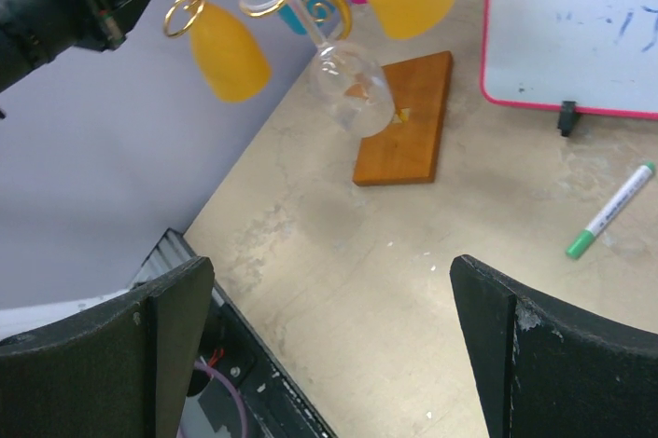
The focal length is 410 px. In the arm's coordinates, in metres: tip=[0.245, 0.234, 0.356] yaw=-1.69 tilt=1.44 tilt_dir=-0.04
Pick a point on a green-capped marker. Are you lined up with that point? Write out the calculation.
Green-capped marker: pixel (642, 174)
Where the gripper would land if lowered straight down: (522, 381)
Error right in the picture ≈ 0.159 m
Error up in the picture ≈ 0.181 m
Picture right, in the arm's axes = (cos(yaw), sin(yaw)) = (cos(-1.69), sin(-1.69)) = (-0.119, -0.993)
Picture up, in the arm's axes = (-sin(yaw), cos(yaw)) = (0.993, -0.119)
Move = error right × picture right + error up × picture up = 0.159 × (-0.119, -0.993) + 0.181 × (0.993, -0.119) = (0.161, -0.179) m
Goal = tip + move = (0.245, 0.234) + (0.161, -0.179) = (0.406, 0.055) m
Distance to move = √(0.161² + (-0.179)²) = 0.241 m
Lined up (within 0.02 m)? 0.241 ≥ 0.02, so no
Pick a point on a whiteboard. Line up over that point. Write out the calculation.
Whiteboard: pixel (611, 50)
Where the gripper would land if lowered straight down: (522, 381)
Error right in the picture ≈ 0.166 m
Error up in the picture ≈ 0.287 m
Picture right, in the arm's axes = (cos(yaw), sin(yaw)) = (cos(-1.69), sin(-1.69)) = (-0.119, -0.993)
Picture up, in the arm's axes = (-sin(yaw), cos(yaw)) = (0.993, -0.119)
Move = error right × picture right + error up × picture up = 0.166 × (-0.119, -0.993) + 0.287 × (0.993, -0.119) = (0.265, -0.199) m
Goal = tip + move = (0.245, 0.234) + (0.265, -0.199) = (0.510, 0.035) m
Distance to move = √(0.265² + (-0.199)²) = 0.331 m
Lined up already (within 0.02 m)? 0.331 ≥ 0.02, so no
